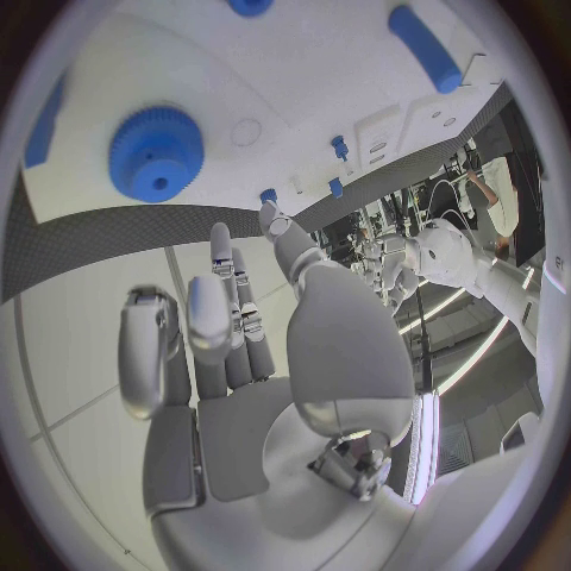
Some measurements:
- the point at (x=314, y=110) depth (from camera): 9.6 cm.
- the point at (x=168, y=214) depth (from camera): 15.1 cm.
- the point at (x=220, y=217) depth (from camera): 22.7 cm.
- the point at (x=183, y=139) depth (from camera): 6.6 cm.
